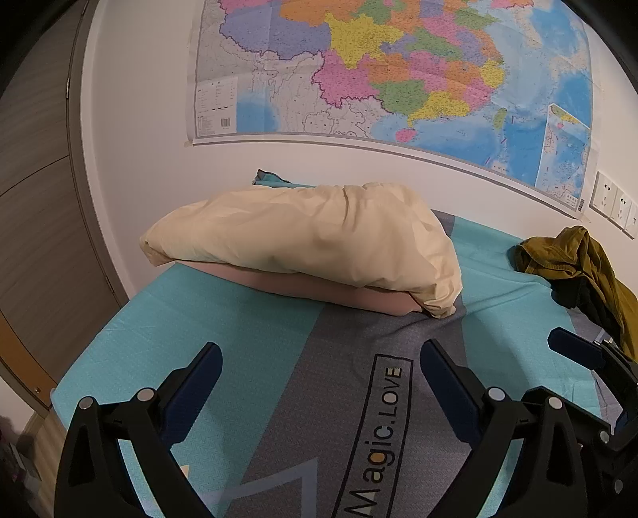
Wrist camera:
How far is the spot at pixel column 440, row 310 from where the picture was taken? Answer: ~23.5 centimetres
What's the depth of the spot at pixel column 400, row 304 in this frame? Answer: ~24.4 centimetres
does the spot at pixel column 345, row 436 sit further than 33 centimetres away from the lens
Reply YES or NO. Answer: NO
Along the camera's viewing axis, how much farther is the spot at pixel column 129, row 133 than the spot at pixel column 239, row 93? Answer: ~13.6 centimetres
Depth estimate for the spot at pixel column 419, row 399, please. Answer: ~18.1 centimetres
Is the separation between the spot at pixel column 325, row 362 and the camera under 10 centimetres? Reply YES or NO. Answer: NO
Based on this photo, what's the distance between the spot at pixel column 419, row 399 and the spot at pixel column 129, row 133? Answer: ~99.8 centimetres
